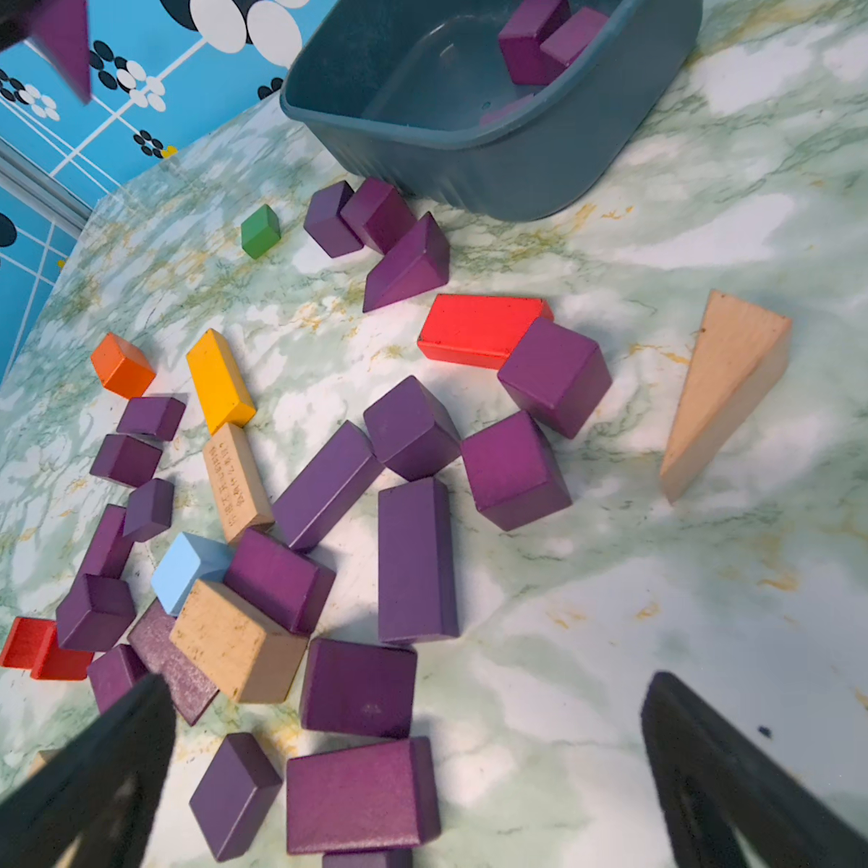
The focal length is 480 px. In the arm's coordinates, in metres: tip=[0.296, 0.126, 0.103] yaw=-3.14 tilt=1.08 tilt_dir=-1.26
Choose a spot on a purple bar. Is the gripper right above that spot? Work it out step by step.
Purple bar: at (360, 793)
Spot straight below the gripper: (532, 715)
Gap right in the picture ≈ -0.060 m
Gap up in the picture ≈ -0.023 m
Picture right, in the arm's axes = (cos(yaw), sin(yaw)) = (cos(-3.14), sin(-3.14)) = (-1.000, -0.002)
Picture up, in the arm's axes = (-sin(yaw), cos(yaw)) = (0.002, -1.000)
Move = gap right × picture right + gap up × picture up = -0.060 × (-1.000, -0.002) + (-0.023) × (0.002, -1.000) = (0.060, 0.023) m
Target = tip + move = (0.296, 0.126) + (0.060, 0.023) = (0.356, 0.149) m
Distance to move = √(0.060² + 0.023²) = 0.064 m
Lined up (within 0.02 m)? 0.064 ≥ 0.02, so no
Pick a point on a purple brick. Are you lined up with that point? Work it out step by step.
Purple brick: at (341, 471)
Spot straight below the gripper: (532, 715)
Gap right in the picture ≈ -0.076 m
Gap up in the picture ≈ 0.096 m
Picture right, in the arm's axes = (cos(yaw), sin(yaw)) = (cos(-3.14), sin(-3.14)) = (-1.000, -0.002)
Picture up, in the arm's axes = (-sin(yaw), cos(yaw)) = (0.002, -1.000)
Move = gap right × picture right + gap up × picture up = -0.076 × (-1.000, -0.002) + 0.096 × (0.002, -1.000) = (0.076, -0.096) m
Target = tip + move = (0.296, 0.126) + (0.076, -0.096) = (0.372, 0.030) m
Distance to move = √(0.076² + (-0.096)²) = 0.122 m
Lined up (within 0.02 m)? 0.122 ≥ 0.02, so no
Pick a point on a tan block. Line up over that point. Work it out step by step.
Tan block: at (234, 643)
Spot straight below the gripper: (532, 715)
Gap right in the picture ≈ -0.117 m
Gap up in the picture ≈ 0.024 m
Picture right, in the arm's axes = (cos(yaw), sin(yaw)) = (cos(-3.14), sin(-3.14)) = (-1.000, -0.002)
Picture up, in the arm's axes = (-sin(yaw), cos(yaw)) = (0.002, -1.000)
Move = gap right × picture right + gap up × picture up = -0.117 × (-1.000, -0.002) + 0.024 × (0.002, -1.000) = (0.117, -0.024) m
Target = tip + move = (0.296, 0.126) + (0.117, -0.024) = (0.413, 0.102) m
Distance to move = √(0.117² + (-0.024)²) = 0.119 m
Already lined up (within 0.02 m)? 0.119 ≥ 0.02, so no
